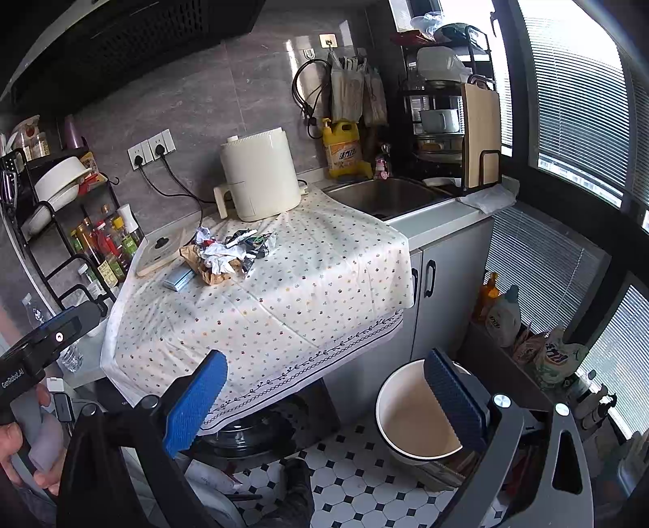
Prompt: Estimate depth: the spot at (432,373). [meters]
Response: Approx. 0.097 m.

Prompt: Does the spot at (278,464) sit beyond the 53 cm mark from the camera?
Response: Yes.

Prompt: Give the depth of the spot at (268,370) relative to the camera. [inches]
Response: Approx. 20.2 in.

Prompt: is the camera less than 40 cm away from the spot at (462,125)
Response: No.

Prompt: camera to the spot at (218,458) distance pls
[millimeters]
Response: Approx. 732 mm.

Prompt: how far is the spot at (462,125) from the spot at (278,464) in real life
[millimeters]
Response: Approx. 1584 mm.

